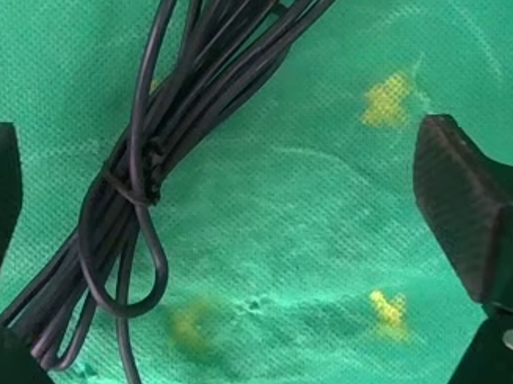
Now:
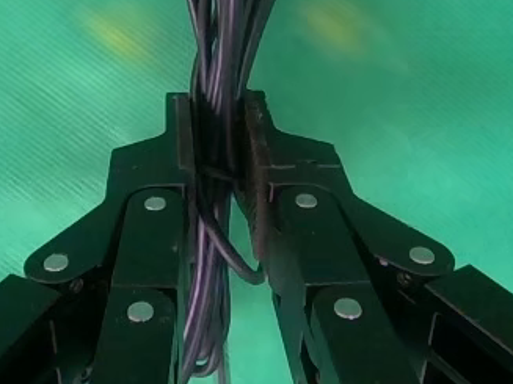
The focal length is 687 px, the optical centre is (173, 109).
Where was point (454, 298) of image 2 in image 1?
on the gripper
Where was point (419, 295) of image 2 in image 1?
on the gripper
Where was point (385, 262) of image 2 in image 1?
on the gripper
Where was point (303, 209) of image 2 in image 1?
on the gripper
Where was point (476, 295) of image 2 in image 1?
on the gripper
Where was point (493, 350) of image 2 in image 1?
on the gripper
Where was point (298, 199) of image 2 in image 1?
on the gripper
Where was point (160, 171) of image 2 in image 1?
on the gripper
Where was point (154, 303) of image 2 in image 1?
on the gripper
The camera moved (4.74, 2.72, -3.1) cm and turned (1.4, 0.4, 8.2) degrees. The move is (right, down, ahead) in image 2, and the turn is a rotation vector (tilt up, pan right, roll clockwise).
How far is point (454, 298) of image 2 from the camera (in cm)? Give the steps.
In image 1: it moves with the camera, so can't triangulate
Depth ≈ 9.3 cm
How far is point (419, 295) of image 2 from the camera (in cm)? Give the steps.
In image 1: it moves with the camera, so can't triangulate
Depth ≈ 9.7 cm
